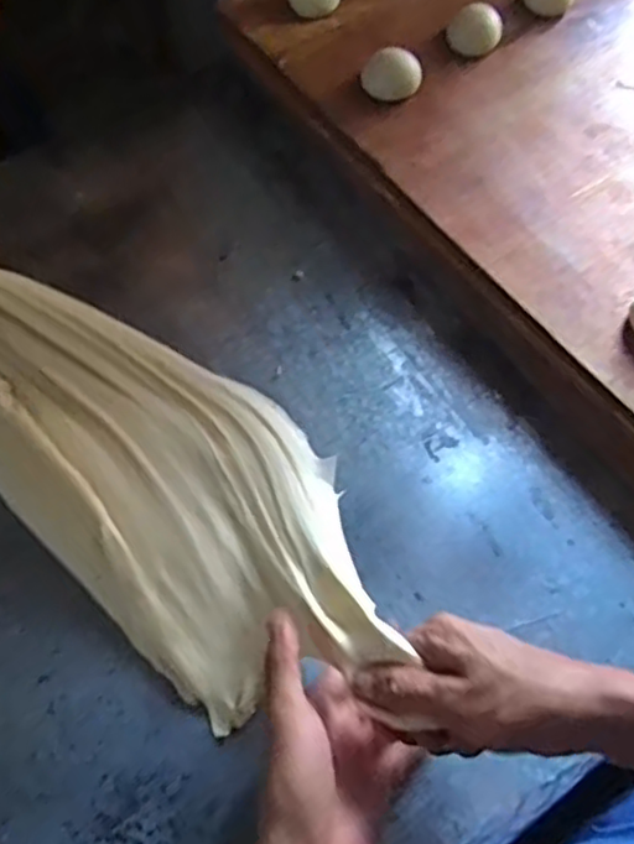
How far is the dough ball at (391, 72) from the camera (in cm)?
64.5
